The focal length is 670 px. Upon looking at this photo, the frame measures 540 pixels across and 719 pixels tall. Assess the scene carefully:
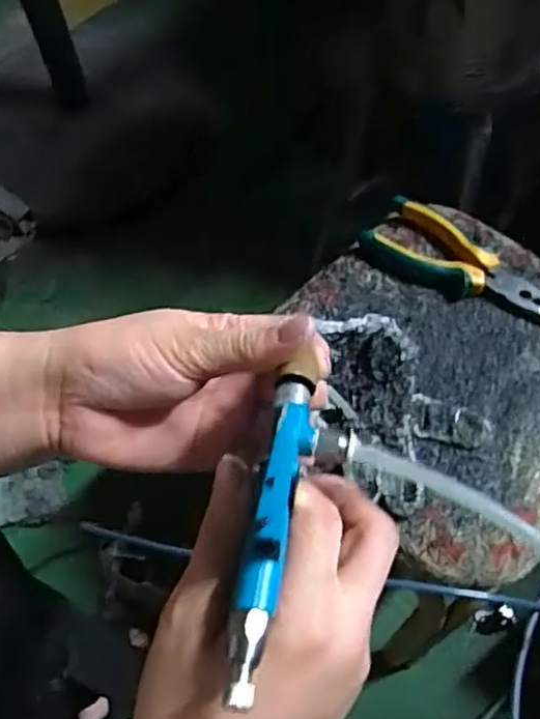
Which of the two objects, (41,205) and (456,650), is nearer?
(456,650)

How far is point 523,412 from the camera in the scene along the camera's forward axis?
498 mm

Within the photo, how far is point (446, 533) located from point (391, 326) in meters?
0.156

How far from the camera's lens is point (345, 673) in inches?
8.88

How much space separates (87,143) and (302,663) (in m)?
1.099

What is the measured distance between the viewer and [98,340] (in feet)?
0.956

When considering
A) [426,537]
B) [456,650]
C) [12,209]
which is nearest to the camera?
[426,537]

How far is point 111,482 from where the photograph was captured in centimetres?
83.7

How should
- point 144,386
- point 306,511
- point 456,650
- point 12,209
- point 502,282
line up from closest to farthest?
point 306,511 → point 144,386 → point 502,282 → point 456,650 → point 12,209

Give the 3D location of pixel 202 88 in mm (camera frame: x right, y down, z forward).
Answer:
(-111, -443, 1122)

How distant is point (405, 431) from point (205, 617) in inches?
11.33

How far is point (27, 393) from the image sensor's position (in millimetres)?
288

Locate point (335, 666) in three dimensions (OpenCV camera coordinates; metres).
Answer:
(0.022, 0.104, 0.220)

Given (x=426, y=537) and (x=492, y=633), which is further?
(x=492, y=633)

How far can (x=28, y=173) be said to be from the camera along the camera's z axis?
1.169 m

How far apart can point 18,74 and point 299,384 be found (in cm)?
121.9

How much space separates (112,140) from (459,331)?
817 millimetres

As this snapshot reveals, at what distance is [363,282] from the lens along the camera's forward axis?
0.562 meters

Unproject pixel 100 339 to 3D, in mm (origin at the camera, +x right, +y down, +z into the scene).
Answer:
(-74, -9, 292)

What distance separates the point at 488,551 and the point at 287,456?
28.9cm

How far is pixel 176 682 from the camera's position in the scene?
8.53 inches

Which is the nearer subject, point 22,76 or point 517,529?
point 517,529

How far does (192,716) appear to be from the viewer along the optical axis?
21.1cm
